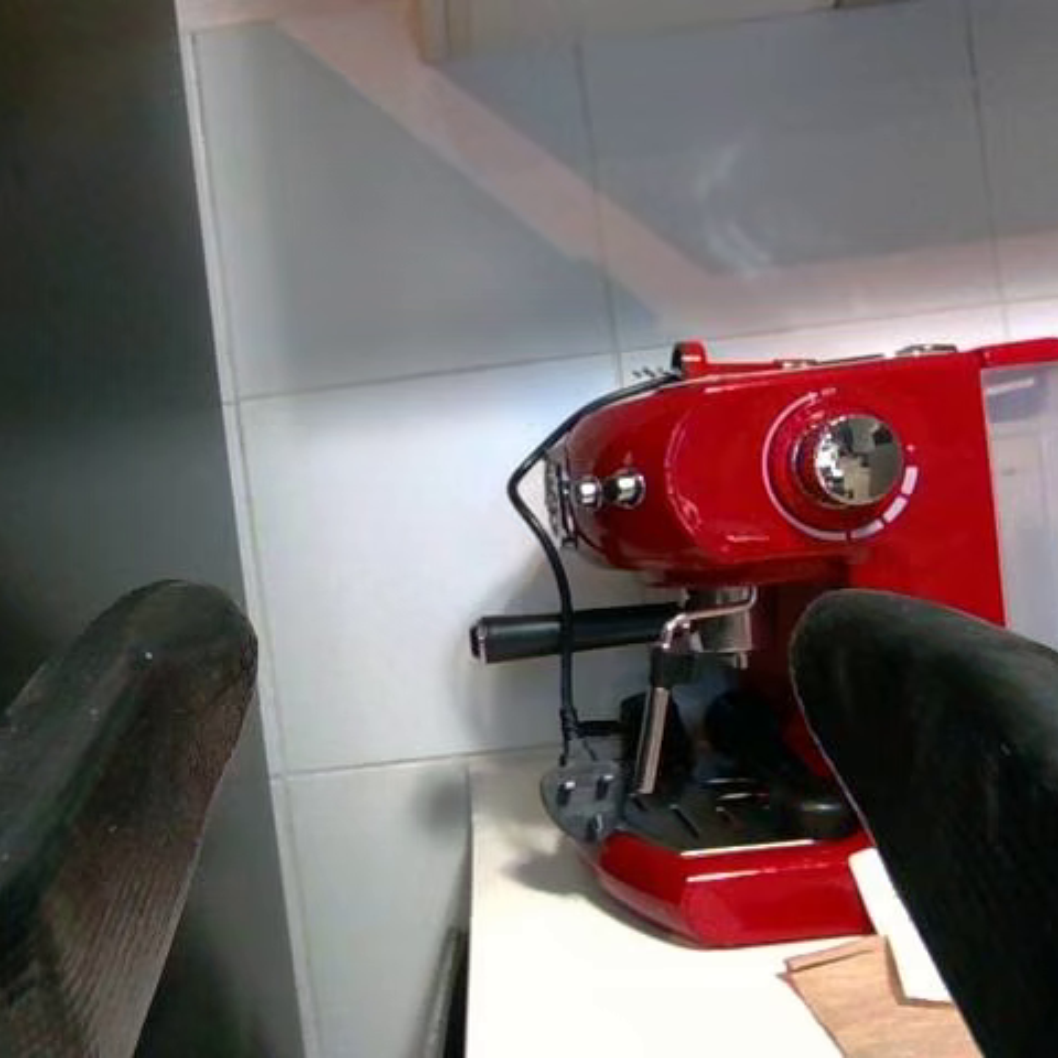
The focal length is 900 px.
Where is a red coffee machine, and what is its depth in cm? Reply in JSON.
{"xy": [757, 486], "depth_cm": 41.9}
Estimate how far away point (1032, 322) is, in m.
0.64
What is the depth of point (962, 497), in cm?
42.0
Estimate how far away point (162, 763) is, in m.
0.07
